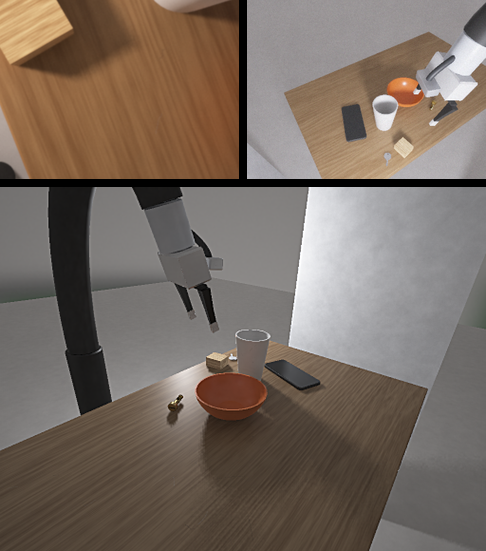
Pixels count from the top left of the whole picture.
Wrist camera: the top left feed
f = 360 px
[INFO] measured distance point x=169, y=27 to the block at x=25, y=20: 3.9 inches
[INFO] how much farther point x=217, y=94 is than the block at x=25, y=20: 1.5 inches
[INFO] depth reading for point x=169, y=27: 10.0 inches
